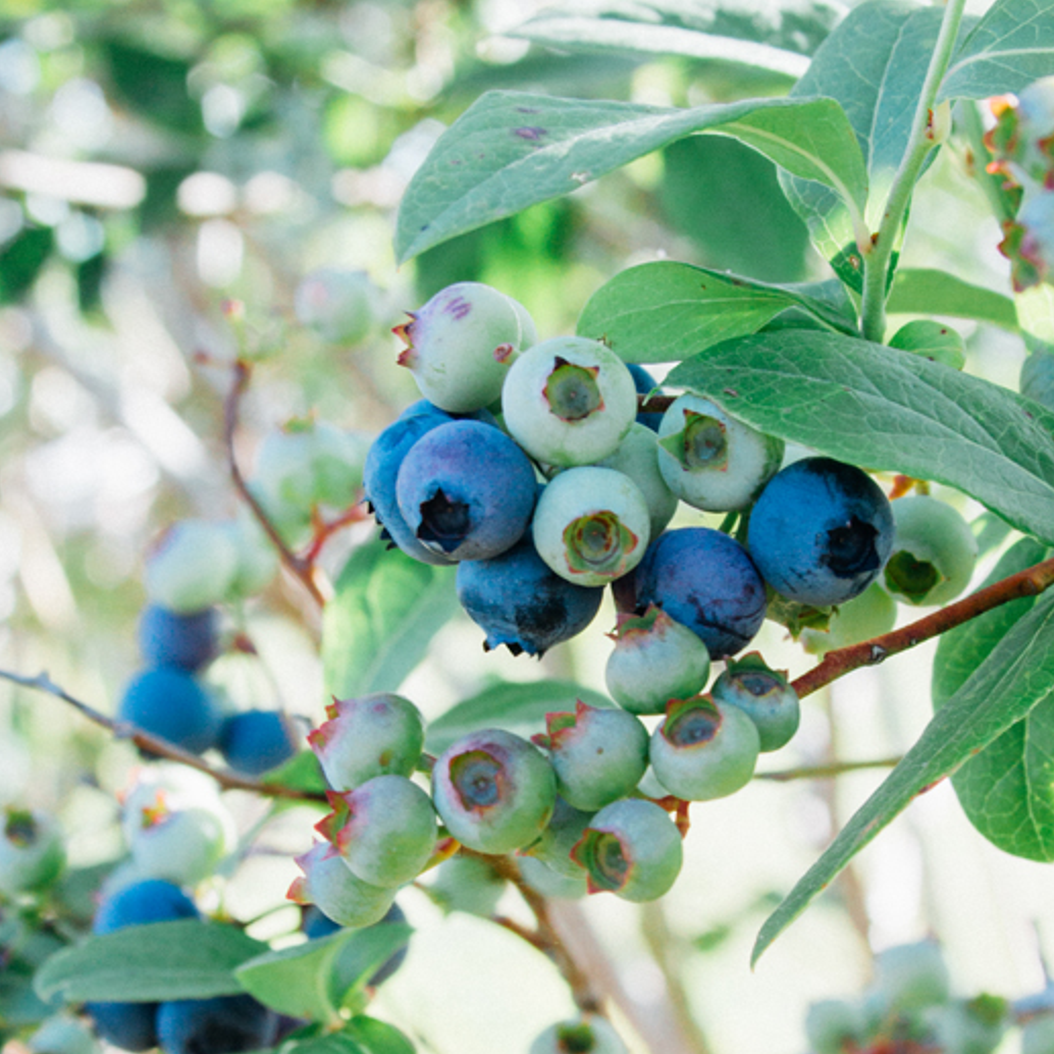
What width must the gripper clear to close on the unripe green blueberry located at (465, 345)? Give it in centimetres. Answer: ~1.1 cm.
Need depth of the unripe green blueberry located at (465, 345) from the camera. Give it in centimetres. Answer: ~23.3 cm.
how far is the green leaf located at (926, 429) from the unripe green blueberry located at (465, 345) in real life
Give it in centimetres. Answer: ~4.9 cm.
